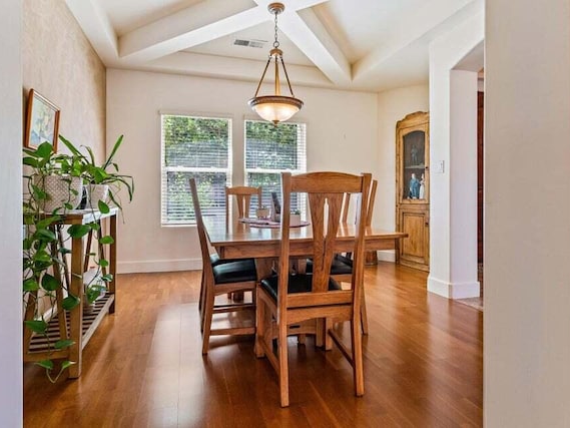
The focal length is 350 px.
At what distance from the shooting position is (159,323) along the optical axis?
2.59 meters

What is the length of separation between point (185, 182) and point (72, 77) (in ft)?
5.92

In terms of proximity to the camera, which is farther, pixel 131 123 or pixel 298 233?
pixel 131 123

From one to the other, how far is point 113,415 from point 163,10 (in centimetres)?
357

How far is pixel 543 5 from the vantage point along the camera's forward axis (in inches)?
25.2

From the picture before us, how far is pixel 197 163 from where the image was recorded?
459 centimetres

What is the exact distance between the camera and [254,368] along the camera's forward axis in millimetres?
1917

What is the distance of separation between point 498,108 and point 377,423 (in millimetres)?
1300

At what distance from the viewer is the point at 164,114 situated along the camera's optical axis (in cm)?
445

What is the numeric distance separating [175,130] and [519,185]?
4.39 meters

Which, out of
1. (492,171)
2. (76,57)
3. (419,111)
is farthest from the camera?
(419,111)

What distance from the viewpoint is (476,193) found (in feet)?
11.3

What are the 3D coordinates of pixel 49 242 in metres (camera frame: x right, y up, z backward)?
(-1.15, -0.14, -1.65)

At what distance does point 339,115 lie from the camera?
17.0ft

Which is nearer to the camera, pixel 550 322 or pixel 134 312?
pixel 550 322

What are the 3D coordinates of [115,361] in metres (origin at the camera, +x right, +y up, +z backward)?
(-0.98, -0.85, -1.97)

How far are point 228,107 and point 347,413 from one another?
407 cm

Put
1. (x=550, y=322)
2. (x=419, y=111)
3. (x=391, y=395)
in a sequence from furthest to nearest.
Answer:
(x=419, y=111), (x=391, y=395), (x=550, y=322)

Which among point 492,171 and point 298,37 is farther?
point 298,37

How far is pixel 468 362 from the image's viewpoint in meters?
2.00

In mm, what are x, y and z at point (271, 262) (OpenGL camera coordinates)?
(-87, -312, -2244)

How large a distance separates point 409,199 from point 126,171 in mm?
3802

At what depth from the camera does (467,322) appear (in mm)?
2654
